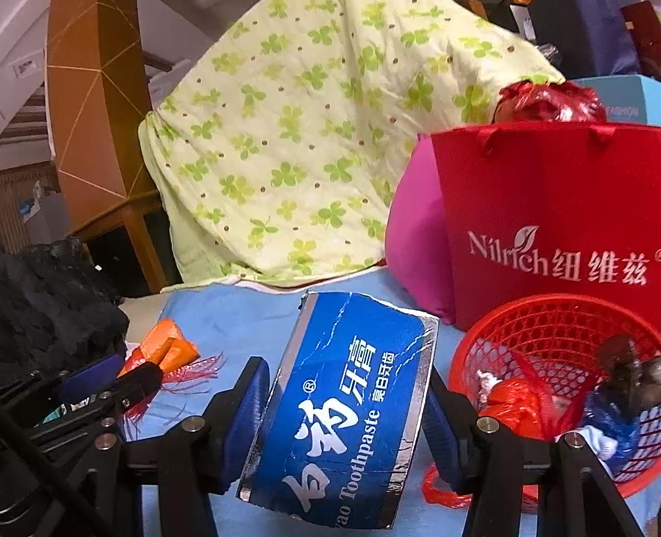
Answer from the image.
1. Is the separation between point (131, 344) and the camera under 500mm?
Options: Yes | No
No
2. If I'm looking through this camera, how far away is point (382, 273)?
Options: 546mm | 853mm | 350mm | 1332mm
853mm
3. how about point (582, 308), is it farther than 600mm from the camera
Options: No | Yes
No
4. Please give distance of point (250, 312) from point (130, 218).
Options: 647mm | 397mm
647mm
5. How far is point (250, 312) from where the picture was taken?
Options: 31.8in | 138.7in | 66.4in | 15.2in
31.8in
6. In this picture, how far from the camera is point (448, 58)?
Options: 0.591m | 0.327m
0.591m
